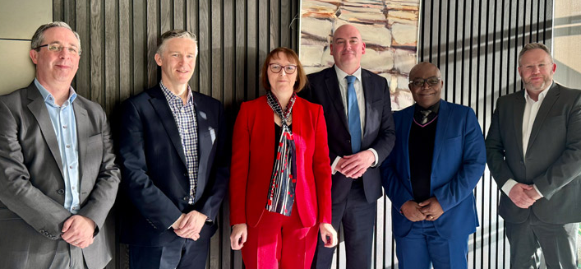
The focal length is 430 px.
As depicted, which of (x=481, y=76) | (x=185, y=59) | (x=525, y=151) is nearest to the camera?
(x=185, y=59)

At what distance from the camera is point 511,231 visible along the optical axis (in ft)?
12.2

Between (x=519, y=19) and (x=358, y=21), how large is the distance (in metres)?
2.03

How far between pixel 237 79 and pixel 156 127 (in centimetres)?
93

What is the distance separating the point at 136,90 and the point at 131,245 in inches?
45.3

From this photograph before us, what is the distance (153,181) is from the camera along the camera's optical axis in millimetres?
2910

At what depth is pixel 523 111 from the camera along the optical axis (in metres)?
3.65

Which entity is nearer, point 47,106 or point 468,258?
point 47,106

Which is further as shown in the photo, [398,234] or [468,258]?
[468,258]

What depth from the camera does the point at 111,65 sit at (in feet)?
10.5

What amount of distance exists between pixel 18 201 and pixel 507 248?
15.4 ft

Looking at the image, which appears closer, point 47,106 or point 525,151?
point 47,106

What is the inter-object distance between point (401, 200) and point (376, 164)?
15.0 inches

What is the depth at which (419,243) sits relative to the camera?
3370mm

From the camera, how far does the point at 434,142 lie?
333cm

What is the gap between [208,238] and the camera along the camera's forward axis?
309 centimetres

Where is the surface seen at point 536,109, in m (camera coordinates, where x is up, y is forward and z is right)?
(0.20, 3.58, 2.04)

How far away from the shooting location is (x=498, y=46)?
4.66m

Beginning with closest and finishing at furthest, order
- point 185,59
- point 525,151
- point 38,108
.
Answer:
point 38,108 → point 185,59 → point 525,151

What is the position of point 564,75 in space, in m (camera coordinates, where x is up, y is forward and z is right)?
(0.66, 4.82, 3.06)

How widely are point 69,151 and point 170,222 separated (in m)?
0.74

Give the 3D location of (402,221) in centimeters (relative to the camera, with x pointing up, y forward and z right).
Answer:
(-69, 342, 89)

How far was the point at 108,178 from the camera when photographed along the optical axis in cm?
271
